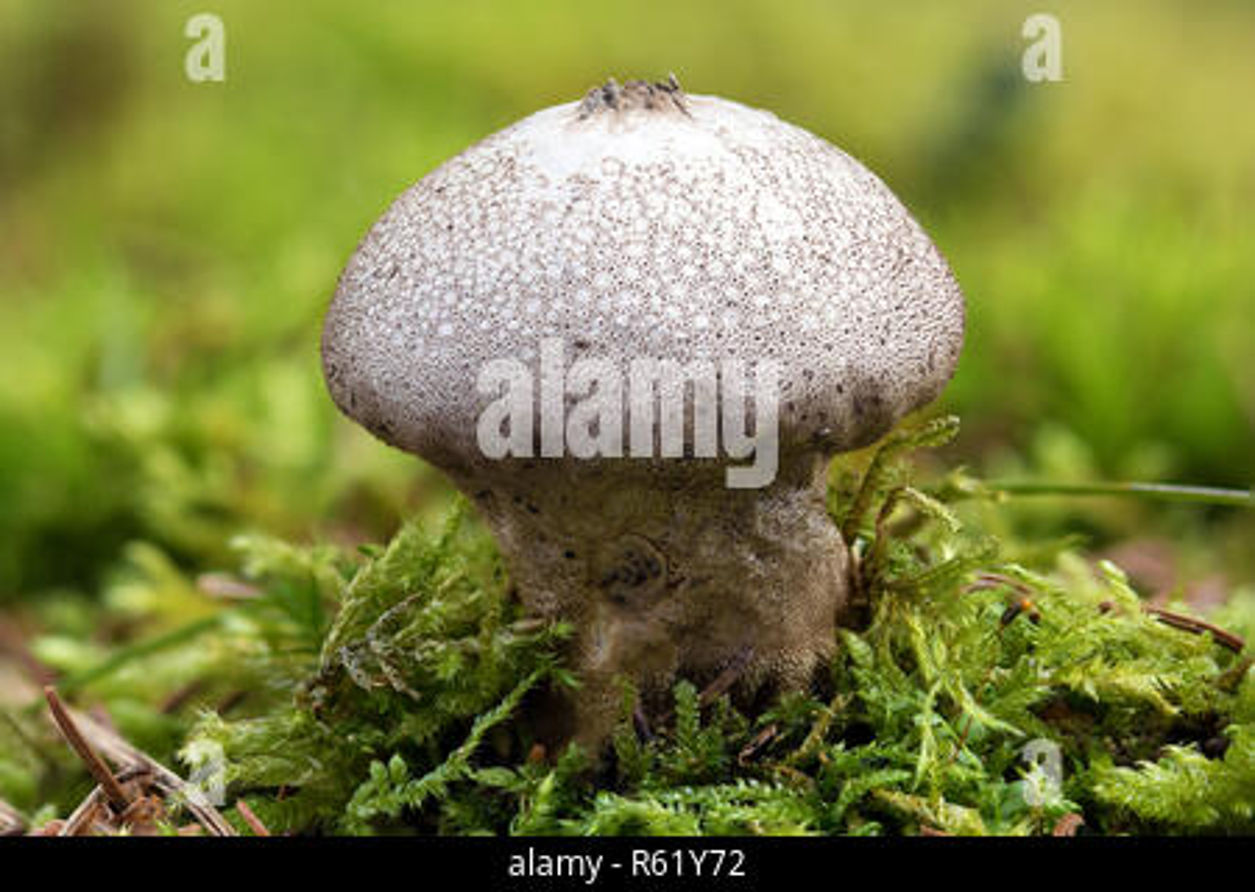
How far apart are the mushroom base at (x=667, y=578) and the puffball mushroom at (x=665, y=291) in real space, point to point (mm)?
26 millimetres
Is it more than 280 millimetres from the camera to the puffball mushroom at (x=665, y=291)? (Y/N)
N
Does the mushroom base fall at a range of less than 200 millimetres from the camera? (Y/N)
Y
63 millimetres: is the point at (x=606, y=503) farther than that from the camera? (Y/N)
Y
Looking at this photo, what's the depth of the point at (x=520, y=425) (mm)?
135 millimetres
